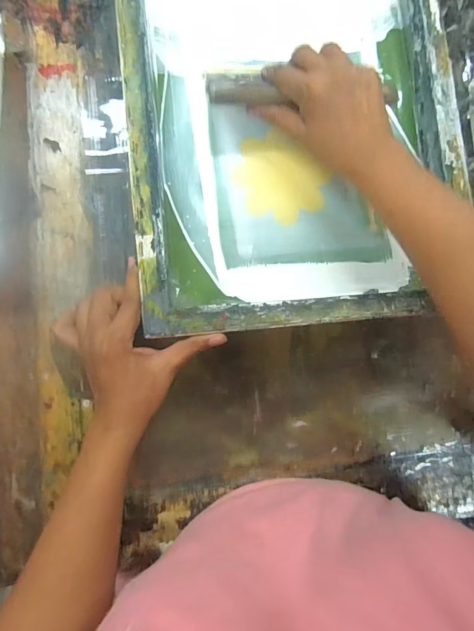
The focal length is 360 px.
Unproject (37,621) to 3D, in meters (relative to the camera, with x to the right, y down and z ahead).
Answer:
(-0.159, 0.242, 0.327)

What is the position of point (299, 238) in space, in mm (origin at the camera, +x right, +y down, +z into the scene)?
(70, -88, 397)

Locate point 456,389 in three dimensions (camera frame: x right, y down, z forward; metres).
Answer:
(0.258, 0.084, 0.425)

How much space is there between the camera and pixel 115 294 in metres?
0.35

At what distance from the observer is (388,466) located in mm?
423

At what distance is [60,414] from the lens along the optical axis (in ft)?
1.31

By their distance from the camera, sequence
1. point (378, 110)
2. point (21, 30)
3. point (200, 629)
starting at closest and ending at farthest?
1. point (200, 629)
2. point (378, 110)
3. point (21, 30)

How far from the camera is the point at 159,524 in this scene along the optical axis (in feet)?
1.35

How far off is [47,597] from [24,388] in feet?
0.59

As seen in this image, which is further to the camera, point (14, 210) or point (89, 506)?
point (14, 210)

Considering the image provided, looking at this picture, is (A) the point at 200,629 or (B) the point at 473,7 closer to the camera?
(A) the point at 200,629

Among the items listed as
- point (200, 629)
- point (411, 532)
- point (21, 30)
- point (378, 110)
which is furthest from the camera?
point (21, 30)

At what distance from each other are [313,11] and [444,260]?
0.34m

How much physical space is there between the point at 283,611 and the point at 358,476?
22.4 cm

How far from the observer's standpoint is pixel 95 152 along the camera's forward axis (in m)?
0.39

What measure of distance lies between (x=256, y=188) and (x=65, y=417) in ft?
1.04

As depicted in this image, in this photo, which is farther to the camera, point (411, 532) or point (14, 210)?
point (14, 210)

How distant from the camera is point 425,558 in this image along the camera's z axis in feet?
0.75

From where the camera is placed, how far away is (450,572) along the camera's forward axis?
8.35 inches

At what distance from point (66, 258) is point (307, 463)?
1.139ft

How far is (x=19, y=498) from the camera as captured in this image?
15.81 inches

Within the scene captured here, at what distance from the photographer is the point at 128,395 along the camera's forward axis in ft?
1.13

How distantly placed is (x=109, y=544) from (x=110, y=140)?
0.40 metres
